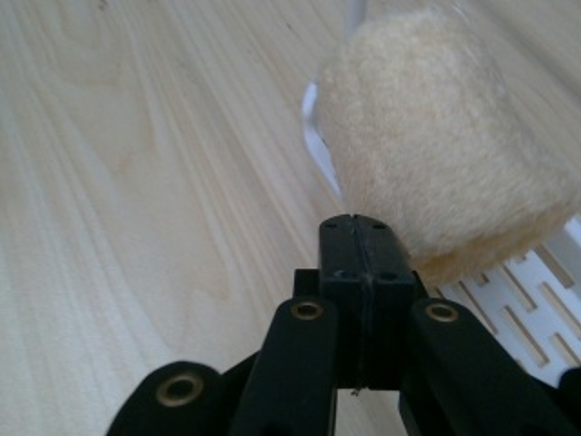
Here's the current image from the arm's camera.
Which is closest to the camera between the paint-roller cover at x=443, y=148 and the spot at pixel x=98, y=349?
paint-roller cover at x=443, y=148
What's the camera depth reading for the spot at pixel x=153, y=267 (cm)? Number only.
15.6
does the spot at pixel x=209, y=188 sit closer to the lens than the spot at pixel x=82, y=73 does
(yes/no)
Yes.
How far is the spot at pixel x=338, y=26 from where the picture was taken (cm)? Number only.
20.7
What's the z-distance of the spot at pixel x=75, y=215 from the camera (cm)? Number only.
16.8
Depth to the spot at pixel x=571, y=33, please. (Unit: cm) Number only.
19.8
